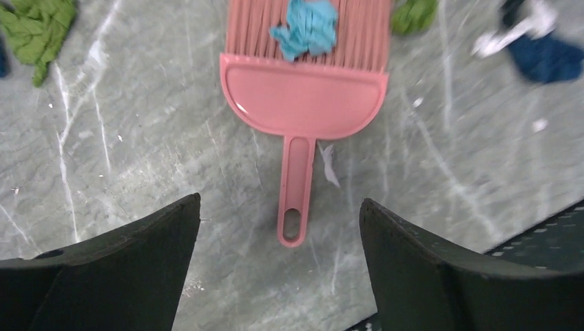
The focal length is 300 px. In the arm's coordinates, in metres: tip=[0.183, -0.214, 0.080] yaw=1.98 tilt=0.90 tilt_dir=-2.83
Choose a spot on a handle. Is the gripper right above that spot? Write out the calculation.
Handle: at (295, 183)
Spot straight below the gripper: (271, 191)
Offset right in the image ≈ 0.017 m
Offset up in the image ≈ 0.007 m
Image right, in the arm's axes = (cos(yaw), sin(yaw)) = (cos(1.98), sin(1.98)) = (-0.398, 0.917)
Image up, in the arm's axes = (-sin(yaw), cos(yaw)) = (-0.917, -0.398)
Move = offset right * image right + offset up * image up = 0.017 * (-0.398, 0.917) + 0.007 * (-0.917, -0.398) = (-0.013, 0.013) m
Goal = tip + move = (0.183, -0.214) + (-0.013, 0.013) = (0.170, -0.201) m
Length of the move = sqrt((-0.013)^2 + 0.013^2) = 0.018 m
Lined up (within 0.02 m)? 0.018 < 0.02, so yes
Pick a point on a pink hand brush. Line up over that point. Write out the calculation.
Pink hand brush: at (307, 100)
Spot straight below the gripper: (271, 191)
Offset right in the image ≈ 0.025 m
Offset up in the image ≈ 0.067 m
Image right, in the arm's axes = (cos(yaw), sin(yaw)) = (cos(1.98), sin(1.98)) = (-0.398, 0.917)
Image up, in the arm's axes = (-sin(yaw), cos(yaw)) = (-0.917, -0.398)
Move = offset right * image right + offset up * image up = 0.025 * (-0.398, 0.917) + 0.067 * (-0.917, -0.398) = (-0.071, -0.004) m
Goal = tip + move = (0.183, -0.214) + (-0.071, -0.004) = (0.112, -0.218) m
Length of the move = sqrt((-0.071)^2 + (-0.004)^2) = 0.071 m
Already lined up (within 0.02 m)? 0.071 >= 0.02, so no
